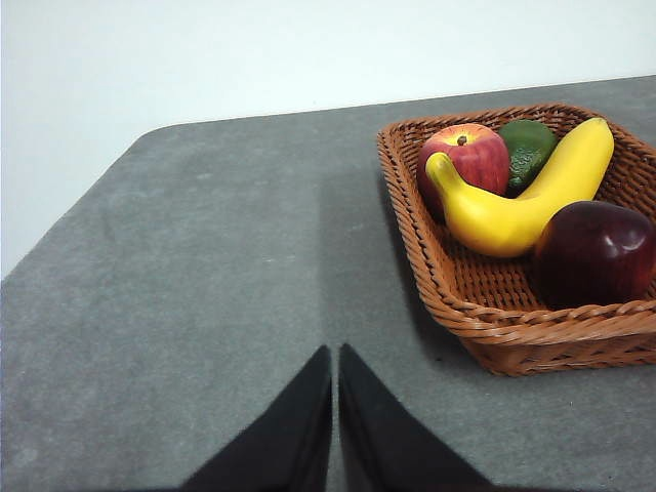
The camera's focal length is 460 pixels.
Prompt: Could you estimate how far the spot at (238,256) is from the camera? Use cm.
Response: The spot at (238,256) sits about 38.2 cm away.

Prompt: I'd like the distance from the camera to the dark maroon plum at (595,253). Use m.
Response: Estimated at 0.247 m.

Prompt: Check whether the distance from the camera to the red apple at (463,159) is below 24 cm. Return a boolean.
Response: false

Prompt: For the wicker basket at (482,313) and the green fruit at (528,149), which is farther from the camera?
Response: Farther: the green fruit

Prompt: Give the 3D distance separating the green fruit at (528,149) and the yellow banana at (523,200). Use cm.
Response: Roughly 8.6 cm in a straight line.

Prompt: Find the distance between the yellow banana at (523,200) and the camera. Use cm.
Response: Approximately 31.0 cm.

